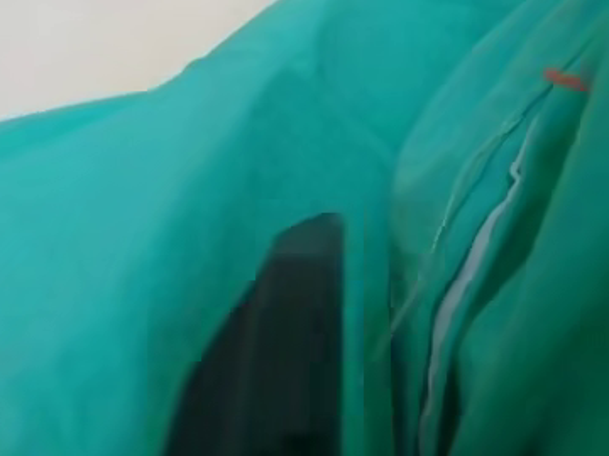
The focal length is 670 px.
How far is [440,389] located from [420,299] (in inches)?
0.61

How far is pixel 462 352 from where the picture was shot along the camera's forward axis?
0.098 metres

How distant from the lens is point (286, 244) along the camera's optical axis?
0.087 metres

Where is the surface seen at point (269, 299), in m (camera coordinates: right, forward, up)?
(-0.004, 0.075, -0.008)

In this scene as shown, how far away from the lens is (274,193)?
133 millimetres

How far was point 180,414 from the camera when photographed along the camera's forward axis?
7.3cm

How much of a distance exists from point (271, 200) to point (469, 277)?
4.5 cm

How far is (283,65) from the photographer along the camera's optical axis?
14.4 cm

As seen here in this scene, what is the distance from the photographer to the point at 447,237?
110 millimetres

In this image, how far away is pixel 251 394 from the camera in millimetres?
69

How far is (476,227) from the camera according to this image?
4.23 inches

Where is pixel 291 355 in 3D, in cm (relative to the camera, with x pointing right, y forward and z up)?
(-0.1, 7.1, -1.3)

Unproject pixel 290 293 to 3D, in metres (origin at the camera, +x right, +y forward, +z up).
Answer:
(-0.001, 0.076, -0.007)

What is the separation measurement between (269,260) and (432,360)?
0.114 feet

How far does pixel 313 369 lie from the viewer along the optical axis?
71 millimetres
